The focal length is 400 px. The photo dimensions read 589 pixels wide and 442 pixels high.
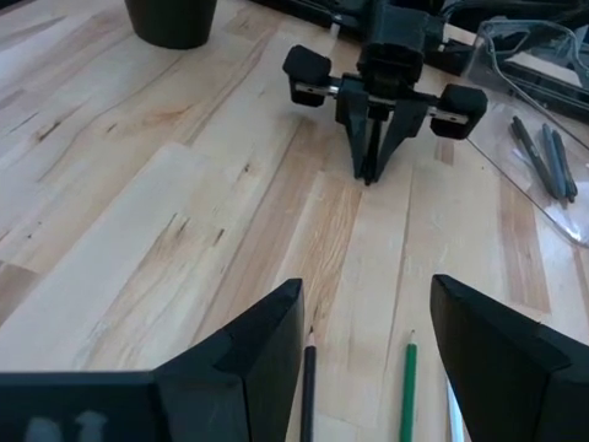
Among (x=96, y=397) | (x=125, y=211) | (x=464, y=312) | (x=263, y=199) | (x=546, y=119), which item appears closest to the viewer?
(x=96, y=397)

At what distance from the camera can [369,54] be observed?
343 mm

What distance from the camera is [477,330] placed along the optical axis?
0.075 metres

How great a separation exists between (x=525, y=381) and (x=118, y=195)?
0.968 ft

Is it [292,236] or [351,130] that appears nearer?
[292,236]

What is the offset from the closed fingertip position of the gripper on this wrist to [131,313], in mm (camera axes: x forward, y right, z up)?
(138, -116, -35)

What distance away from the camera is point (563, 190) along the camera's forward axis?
39.7cm

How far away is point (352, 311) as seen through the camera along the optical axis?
0.273m

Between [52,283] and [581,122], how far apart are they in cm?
65.2

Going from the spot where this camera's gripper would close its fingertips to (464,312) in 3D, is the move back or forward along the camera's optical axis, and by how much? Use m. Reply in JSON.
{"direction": "back", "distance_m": 0.028}

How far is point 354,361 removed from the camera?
25.0cm

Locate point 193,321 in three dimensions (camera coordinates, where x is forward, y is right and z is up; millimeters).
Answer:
(249, -61, -61)

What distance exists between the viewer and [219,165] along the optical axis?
34.0 cm

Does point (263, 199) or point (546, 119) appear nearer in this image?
point (263, 199)

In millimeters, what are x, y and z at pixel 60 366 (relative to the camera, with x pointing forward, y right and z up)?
(220, -124, -77)

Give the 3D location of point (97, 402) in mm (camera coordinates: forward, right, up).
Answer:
(37, -18, -16)

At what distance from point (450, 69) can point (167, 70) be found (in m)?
0.377

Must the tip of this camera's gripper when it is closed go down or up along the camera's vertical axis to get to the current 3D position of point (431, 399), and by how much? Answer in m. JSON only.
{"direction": "down", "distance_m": 0.093}

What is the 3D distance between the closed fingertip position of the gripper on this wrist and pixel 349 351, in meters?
0.160

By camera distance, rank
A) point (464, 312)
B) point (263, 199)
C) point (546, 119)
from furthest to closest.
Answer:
point (546, 119) > point (263, 199) > point (464, 312)

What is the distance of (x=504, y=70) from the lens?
0.553 meters

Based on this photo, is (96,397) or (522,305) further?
(522,305)

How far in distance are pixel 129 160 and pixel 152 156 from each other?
0.018 metres

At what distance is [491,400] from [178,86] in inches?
15.67

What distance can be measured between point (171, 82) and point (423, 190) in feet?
0.879

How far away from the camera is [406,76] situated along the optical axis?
1.160ft

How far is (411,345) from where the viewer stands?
0.857 feet
